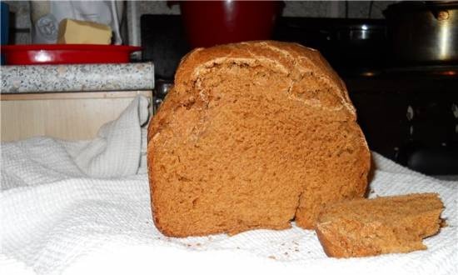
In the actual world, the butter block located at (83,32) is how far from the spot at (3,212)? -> 41 cm.
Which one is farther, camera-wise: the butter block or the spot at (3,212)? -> The butter block.
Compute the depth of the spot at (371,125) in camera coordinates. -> 121 cm.
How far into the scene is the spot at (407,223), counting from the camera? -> 75 cm.
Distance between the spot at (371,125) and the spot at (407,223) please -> 48 cm.
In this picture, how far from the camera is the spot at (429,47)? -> 128 cm.
